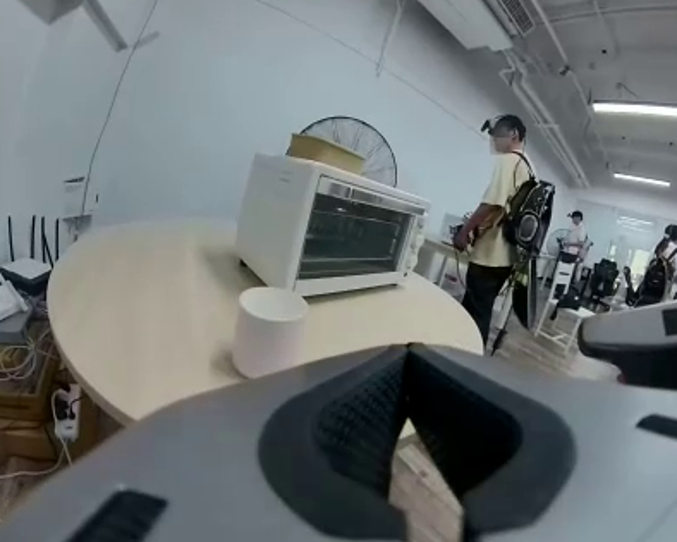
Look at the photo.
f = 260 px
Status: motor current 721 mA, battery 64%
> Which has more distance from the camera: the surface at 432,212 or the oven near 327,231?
surface at 432,212
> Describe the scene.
A gripper points toward a round, light wood table holding a toaster oven and a cup. Behind it is a large room with pale walls, a fan and several people, some wearing backpacks. Networking gear and cables are on the left.
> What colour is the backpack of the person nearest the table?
Mostly black
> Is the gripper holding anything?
No, it's empty.
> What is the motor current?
721 mA
